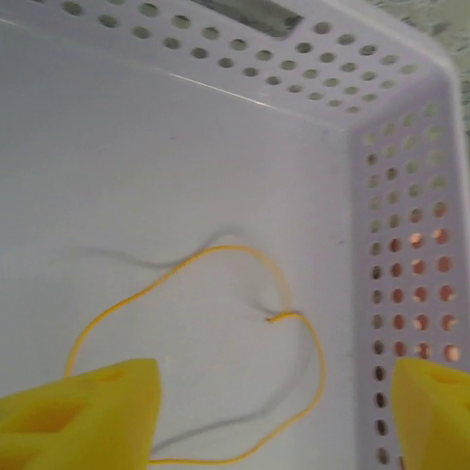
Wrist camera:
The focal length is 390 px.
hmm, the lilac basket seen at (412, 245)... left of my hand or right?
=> Right
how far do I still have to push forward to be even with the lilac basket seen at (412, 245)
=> 12.9 centimetres
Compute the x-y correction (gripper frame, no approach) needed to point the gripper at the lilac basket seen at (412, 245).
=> 7.9 centimetres to the right, then 2.9 centimetres down
